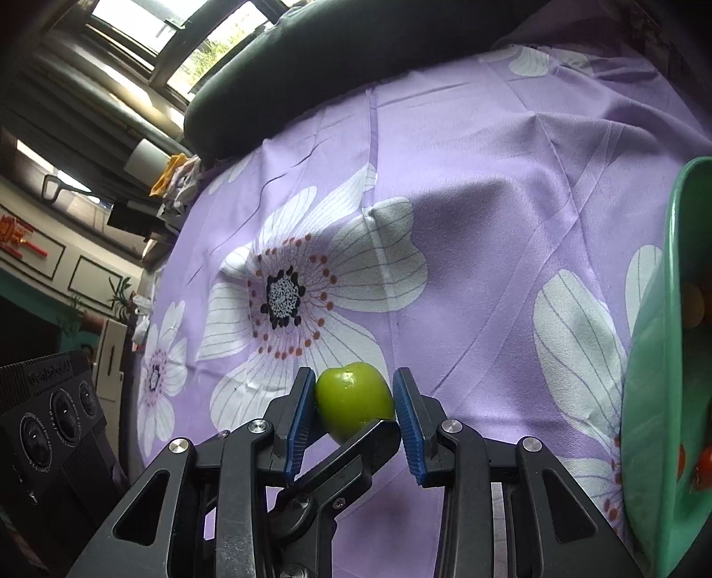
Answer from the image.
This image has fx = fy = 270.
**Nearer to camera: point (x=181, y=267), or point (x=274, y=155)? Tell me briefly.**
Looks like point (x=274, y=155).

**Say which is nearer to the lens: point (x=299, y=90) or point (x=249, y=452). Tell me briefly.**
Point (x=249, y=452) is nearer.

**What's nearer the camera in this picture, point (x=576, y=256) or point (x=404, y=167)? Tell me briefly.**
The nearer one is point (x=576, y=256).

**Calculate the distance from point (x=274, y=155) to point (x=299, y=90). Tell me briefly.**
The distance is about 0.17 metres.

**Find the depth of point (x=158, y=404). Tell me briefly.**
It's roughly 0.31 metres from the lens.

